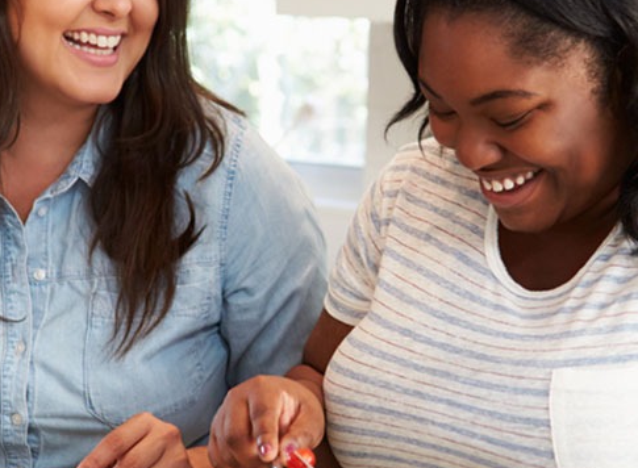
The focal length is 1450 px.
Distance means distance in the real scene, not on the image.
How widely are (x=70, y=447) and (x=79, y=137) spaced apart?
375 mm

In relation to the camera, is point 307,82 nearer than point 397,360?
No

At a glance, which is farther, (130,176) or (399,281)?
(130,176)

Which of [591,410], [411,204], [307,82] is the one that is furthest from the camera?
[307,82]

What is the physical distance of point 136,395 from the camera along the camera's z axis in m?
1.68

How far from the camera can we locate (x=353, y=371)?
1.43 m

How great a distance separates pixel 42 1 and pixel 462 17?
0.59 metres

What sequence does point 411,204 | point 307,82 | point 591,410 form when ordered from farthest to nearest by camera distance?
point 307,82 > point 411,204 > point 591,410

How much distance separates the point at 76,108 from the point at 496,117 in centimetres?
64

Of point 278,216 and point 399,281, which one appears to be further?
point 278,216

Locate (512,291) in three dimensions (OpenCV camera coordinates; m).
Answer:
(0.18, 0.05, 1.37)

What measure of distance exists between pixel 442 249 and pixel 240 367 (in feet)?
1.41

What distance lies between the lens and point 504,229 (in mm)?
1449

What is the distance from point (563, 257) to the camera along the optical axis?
138cm

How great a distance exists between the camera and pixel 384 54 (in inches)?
112

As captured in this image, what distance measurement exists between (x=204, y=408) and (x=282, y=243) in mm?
221

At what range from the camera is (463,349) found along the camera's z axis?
1.37m

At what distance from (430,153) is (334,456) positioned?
34 centimetres

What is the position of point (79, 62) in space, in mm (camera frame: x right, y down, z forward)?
(-275, -197, 1664)

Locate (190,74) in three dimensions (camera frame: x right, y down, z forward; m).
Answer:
(-0.16, -0.20, 1.79)

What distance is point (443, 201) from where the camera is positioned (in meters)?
1.49

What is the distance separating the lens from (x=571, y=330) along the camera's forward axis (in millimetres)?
1307

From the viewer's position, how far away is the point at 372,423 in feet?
4.65
